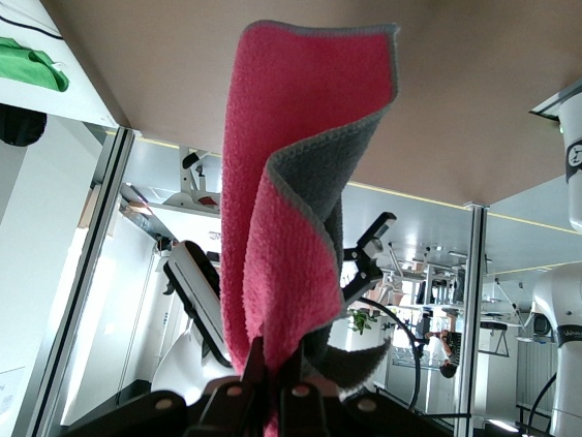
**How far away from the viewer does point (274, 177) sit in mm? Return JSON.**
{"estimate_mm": 157}

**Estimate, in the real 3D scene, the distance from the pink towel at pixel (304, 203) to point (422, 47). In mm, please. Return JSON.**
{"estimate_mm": 581}

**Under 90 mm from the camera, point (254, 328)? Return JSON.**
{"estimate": false}

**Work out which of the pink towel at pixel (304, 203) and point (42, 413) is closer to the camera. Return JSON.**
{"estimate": "pink towel at pixel (304, 203)"}

